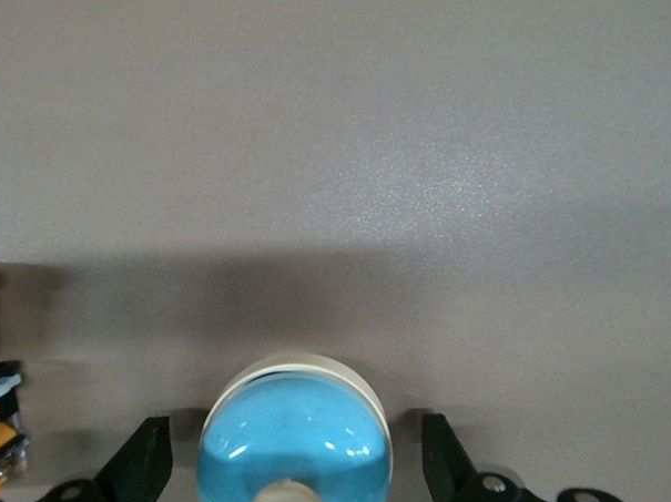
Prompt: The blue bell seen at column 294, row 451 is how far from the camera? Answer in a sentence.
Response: It's 11.7 centimeters away.

